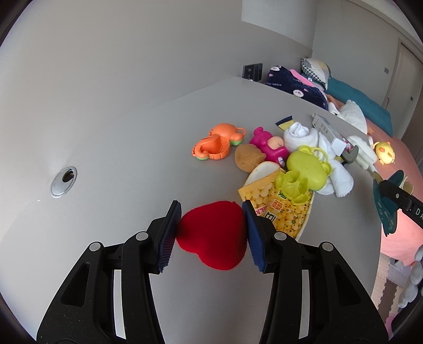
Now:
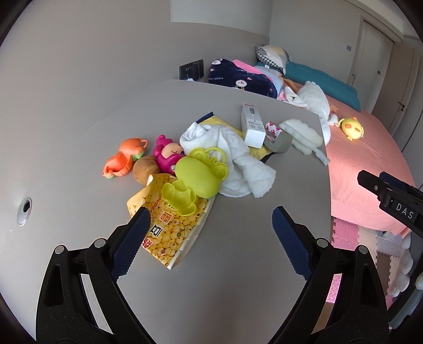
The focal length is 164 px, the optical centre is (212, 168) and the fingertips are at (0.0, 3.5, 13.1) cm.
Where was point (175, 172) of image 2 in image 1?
[287, 163]
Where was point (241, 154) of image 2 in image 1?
[332, 158]
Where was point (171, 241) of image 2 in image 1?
[287, 227]
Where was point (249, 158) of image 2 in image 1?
[337, 162]
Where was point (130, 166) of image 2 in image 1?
[228, 150]
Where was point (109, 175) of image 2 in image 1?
[202, 156]
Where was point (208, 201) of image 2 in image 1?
[312, 194]
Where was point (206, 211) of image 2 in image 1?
[311, 202]
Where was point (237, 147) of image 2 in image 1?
[330, 151]
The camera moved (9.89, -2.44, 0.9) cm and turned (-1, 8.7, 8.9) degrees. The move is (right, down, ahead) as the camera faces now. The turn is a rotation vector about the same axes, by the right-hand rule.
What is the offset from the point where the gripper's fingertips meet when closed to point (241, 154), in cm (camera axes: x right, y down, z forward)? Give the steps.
In image 1: (332, 158)
Lens distortion: too large to triangulate
Depth by eye ~ 19.8 cm
Right of the camera = (x - centre x) * depth / focal length = (241 - 212) * 19.8 / 164 = 3.5 cm
Down from the camera = (y - centre y) * depth / focal length = (154 - 168) * 19.8 / 164 = -1.7 cm
Offset = (right, down, depth) - fingertips = (3.5, -1.7, 19.8) - (0.0, 3.5, 13.1) = (3.5, -5.2, 6.7) cm
Between the fingers? no
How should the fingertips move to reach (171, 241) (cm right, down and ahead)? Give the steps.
In image 1: (287, 227)
Lens distortion: too large to triangulate
Depth by eye ~ 14.3 cm
Right of the camera ~ -4.0 cm
Down from the camera ~ 7.0 cm
Offset = (right, down, depth) - fingertips = (-4.0, 7.0, 14.3) - (0.0, 3.5, 13.1) = (-4.0, 3.5, 1.2) cm
Between the fingers? no
